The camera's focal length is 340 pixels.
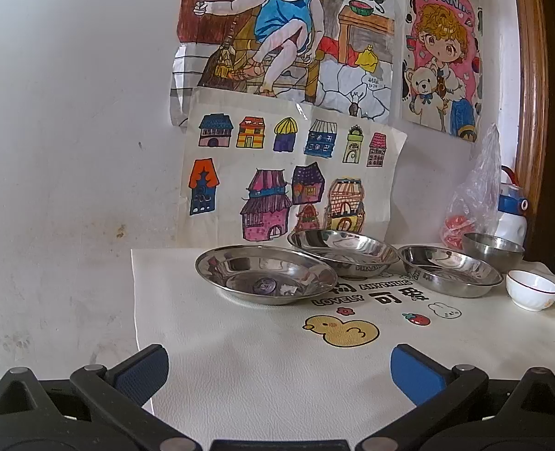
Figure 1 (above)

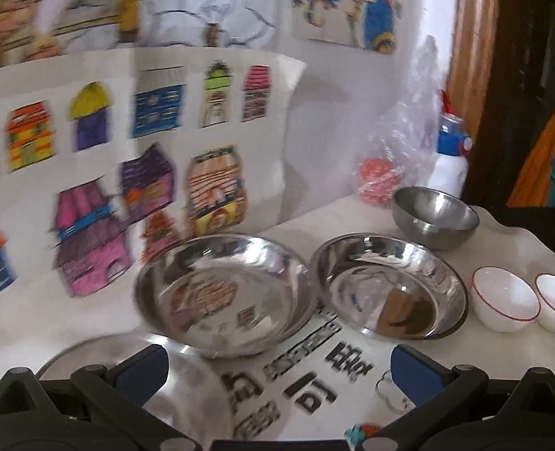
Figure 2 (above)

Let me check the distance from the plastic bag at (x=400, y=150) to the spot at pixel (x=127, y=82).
Approx. 362 mm.
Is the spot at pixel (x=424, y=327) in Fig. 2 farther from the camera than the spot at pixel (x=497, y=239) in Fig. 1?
Nope.
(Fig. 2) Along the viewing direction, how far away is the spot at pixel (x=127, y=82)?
Approx. 248 mm.
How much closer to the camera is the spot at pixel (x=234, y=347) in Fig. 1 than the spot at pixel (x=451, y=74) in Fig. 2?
260 mm.
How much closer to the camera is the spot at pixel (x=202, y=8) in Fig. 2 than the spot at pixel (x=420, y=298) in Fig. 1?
131 mm.
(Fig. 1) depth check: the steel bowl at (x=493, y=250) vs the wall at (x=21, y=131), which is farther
The steel bowl.
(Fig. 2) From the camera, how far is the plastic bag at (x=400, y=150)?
Approx. 459 mm.
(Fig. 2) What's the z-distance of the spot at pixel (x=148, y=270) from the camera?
Approx. 303 mm.
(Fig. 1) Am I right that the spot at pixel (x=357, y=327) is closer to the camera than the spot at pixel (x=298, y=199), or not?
Yep.
